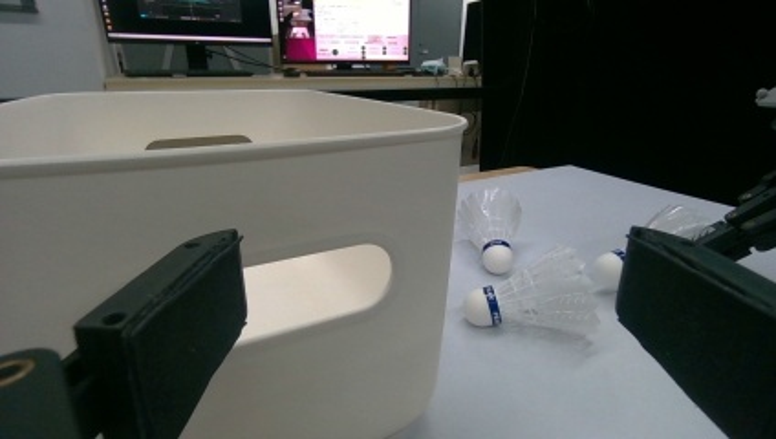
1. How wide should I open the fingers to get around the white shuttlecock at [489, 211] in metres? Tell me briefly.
About 0.054m across.
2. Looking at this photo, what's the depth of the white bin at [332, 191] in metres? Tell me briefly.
I'd say 0.124m.
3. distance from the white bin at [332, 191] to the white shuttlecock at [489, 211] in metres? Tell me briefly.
Estimated: 0.266m.
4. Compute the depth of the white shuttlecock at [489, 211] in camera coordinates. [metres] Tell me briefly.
About 0.366m from the camera.
